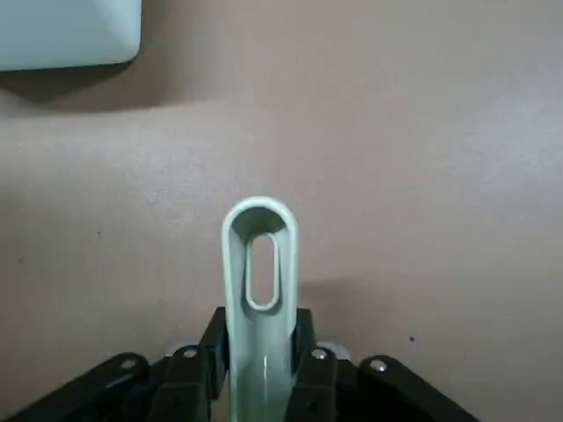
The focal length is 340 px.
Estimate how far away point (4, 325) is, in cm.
23.3
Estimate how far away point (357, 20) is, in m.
0.276
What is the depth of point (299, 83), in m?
0.266
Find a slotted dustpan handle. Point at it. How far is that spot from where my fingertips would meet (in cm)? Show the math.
Where the fingertips would meet: at (265, 326), depth ≈ 15.6 cm
Slotted dustpan handle: at (260, 329), depth ≈ 14.7 cm
Ahead = object depth − fingertip depth = 14.7 − 15.6 = -0.9 cm
Right of the fingertips ≈ -0.1 cm
Down from the fingertips ≈ -0.2 cm
Distance = √(ahead² + right² + down²) = √((-0.9)² + (-0.1)² + (-0.2)²) = 0.9 cm
